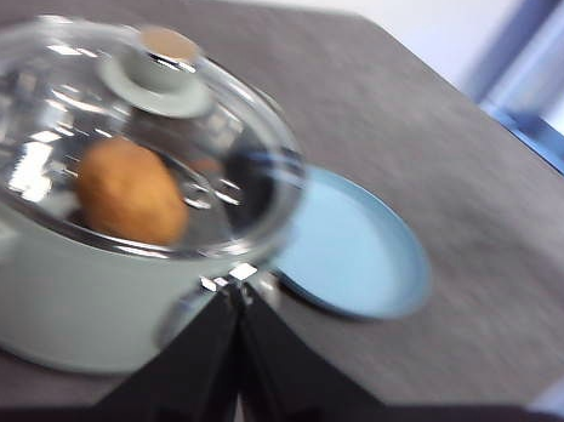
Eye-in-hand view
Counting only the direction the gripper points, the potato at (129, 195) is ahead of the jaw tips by 0.225 metres.
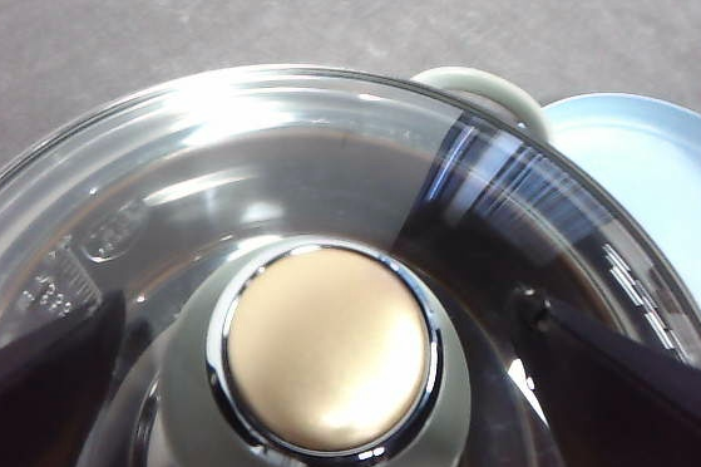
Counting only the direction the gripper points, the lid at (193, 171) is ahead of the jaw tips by 0.077 metres.
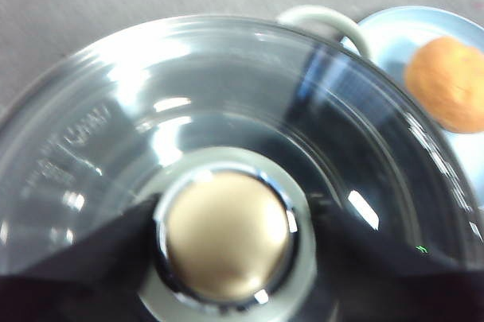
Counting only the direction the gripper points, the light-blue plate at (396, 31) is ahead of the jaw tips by 0.255 metres.
